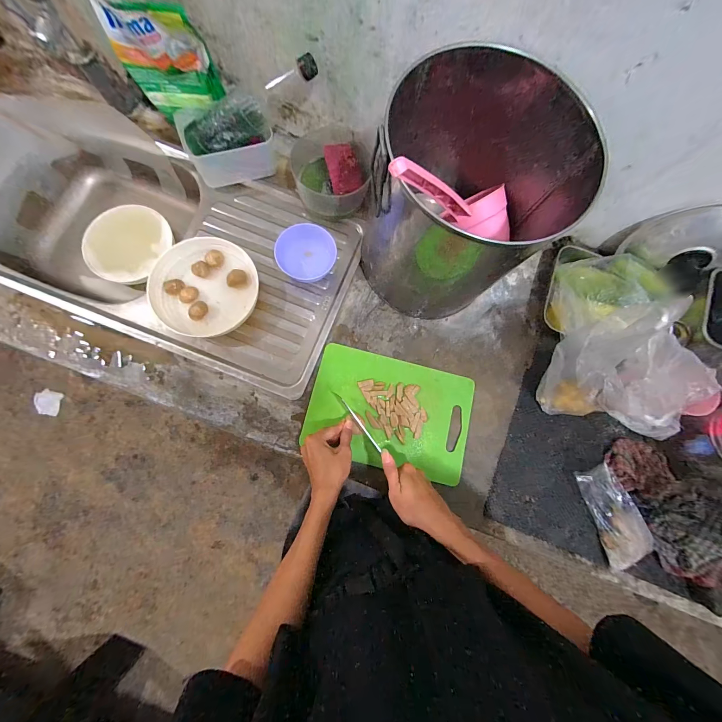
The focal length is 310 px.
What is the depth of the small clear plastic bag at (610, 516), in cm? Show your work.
Edges: (595, 467), (636, 564)
Actual size: about 18.6 cm
Size in pixels = sqrt((636 - 595)^2 + (564 - 467)^2) = 105 px
Depth = focal length * actual size / size in pixels = 310 * 18.6 / 105 = 54.9 cm
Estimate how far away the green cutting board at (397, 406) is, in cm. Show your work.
Edges: (311, 393), (468, 435)
Actual size: about 30.3 cm
Size in pixels = sqrt((468 - 311)^2 + (435 - 393)^2) = 163 px
Depth = focal length * actual size / size in pixels = 310 * 30.3 / 163 = 57.6 cm
